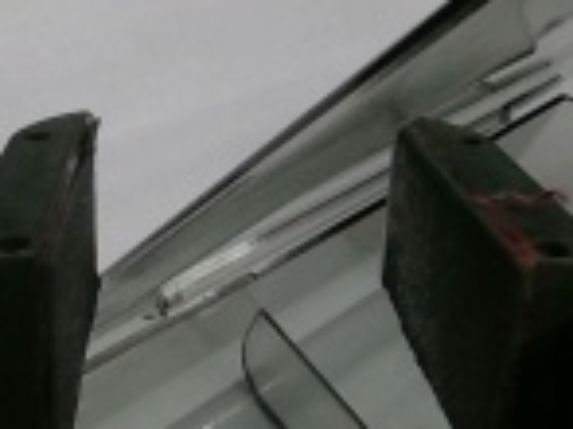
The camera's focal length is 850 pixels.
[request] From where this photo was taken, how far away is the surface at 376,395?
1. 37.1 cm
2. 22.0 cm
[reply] 2. 22.0 cm
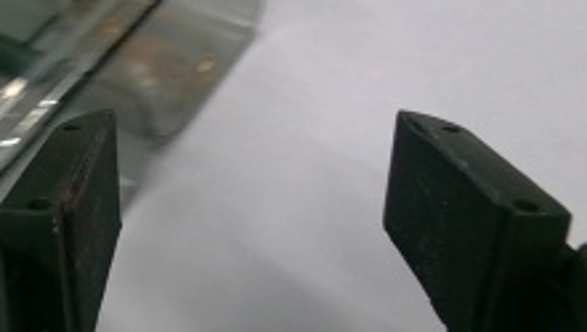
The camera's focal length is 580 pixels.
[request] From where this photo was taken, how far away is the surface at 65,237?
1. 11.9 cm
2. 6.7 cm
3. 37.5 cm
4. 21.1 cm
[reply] 2. 6.7 cm
